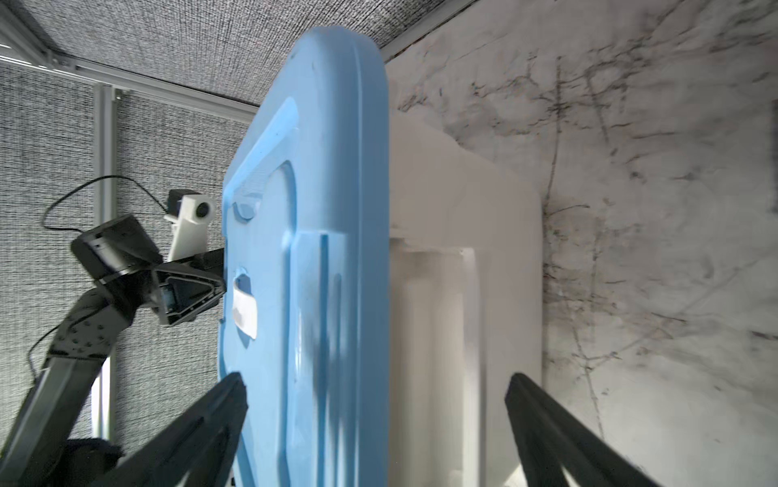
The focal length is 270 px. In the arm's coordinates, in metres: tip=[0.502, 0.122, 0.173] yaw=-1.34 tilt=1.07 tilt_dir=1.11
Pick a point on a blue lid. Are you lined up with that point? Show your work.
Blue lid: at (304, 330)
Spot straight below the gripper: (374, 389)
Error right in the image ≈ -0.011 m
Error up in the image ≈ 0.019 m
Image right, in the arm's axes = (cos(yaw), sin(yaw)) = (cos(-1.34), sin(-1.34)) = (0.229, -0.973)
Image up, in the arm's axes = (-sin(yaw), cos(yaw)) = (0.973, 0.229)
Move = error right * image right + error up * image up = -0.011 * (0.229, -0.973) + 0.019 * (0.973, 0.229) = (0.016, 0.015) m
Target = tip + move = (0.502, 0.122) + (0.016, 0.015) = (0.518, 0.137) m
Distance to move = sqrt(0.016^2 + 0.015^2) = 0.022 m
Lined up (within 0.02 m)? 0.022 >= 0.02, so no
